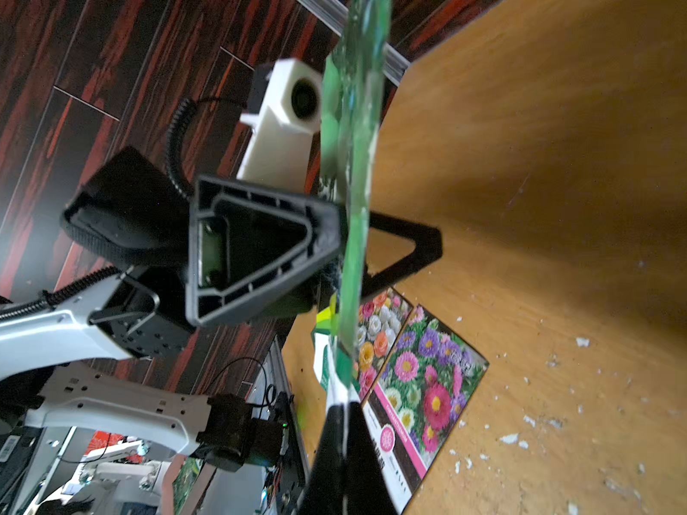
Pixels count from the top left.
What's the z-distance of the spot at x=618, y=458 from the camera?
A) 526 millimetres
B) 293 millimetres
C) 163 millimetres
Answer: C
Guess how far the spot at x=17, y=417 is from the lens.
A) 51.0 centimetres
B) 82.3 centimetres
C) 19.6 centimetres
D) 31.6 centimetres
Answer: D
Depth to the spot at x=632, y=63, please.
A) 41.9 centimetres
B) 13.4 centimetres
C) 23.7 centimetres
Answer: C
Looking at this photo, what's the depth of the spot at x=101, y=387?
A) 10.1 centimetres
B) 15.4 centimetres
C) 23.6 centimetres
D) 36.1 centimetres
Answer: D
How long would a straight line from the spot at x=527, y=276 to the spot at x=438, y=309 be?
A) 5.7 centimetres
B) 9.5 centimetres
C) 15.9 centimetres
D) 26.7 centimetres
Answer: B
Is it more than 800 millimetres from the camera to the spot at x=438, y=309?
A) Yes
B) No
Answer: B
